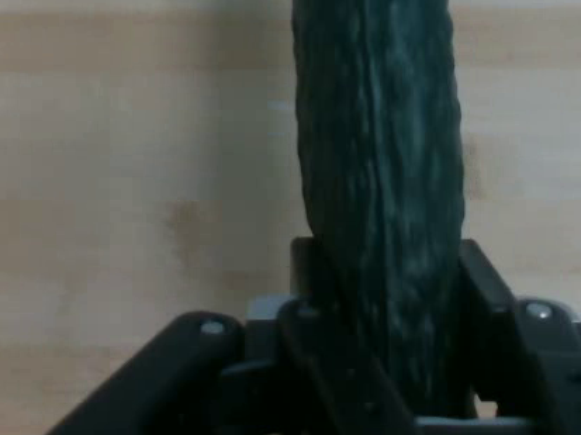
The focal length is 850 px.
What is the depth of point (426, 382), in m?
0.144
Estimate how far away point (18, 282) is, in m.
0.281
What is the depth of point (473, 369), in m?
0.149
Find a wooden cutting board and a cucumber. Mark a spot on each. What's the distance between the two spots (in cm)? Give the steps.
Wooden cutting board: at (86, 124), depth: about 29.6 cm
Cucumber: at (377, 107), depth: about 15.1 cm
Offset across the image: about 7.9 cm
Depth offset = 29.6 - 15.1 = 14.5 cm
Total distance = sqrt(offset across the image^2 + depth offset^2) = sqrt(7.9^2 + 14.5^2) = 16.5 cm
